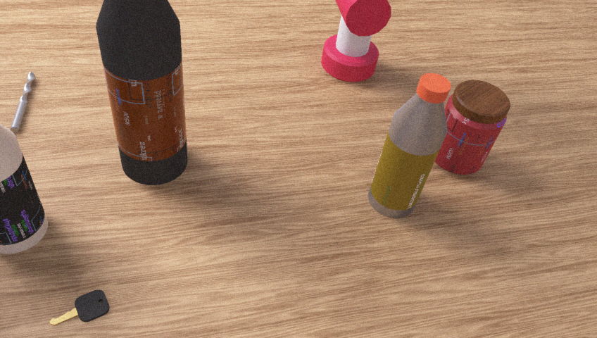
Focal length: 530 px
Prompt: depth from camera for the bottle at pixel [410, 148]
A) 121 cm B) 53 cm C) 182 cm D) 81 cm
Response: B

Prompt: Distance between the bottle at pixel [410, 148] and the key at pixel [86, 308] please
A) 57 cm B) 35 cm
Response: B

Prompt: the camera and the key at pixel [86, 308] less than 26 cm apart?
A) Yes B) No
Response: B

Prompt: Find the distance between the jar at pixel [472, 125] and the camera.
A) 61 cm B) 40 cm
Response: A

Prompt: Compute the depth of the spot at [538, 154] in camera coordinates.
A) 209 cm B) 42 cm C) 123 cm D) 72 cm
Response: D

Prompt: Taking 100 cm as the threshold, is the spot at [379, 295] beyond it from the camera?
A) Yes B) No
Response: B

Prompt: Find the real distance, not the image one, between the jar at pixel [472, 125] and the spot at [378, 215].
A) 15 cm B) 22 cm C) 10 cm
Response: A

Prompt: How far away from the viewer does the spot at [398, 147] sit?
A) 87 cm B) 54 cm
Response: B

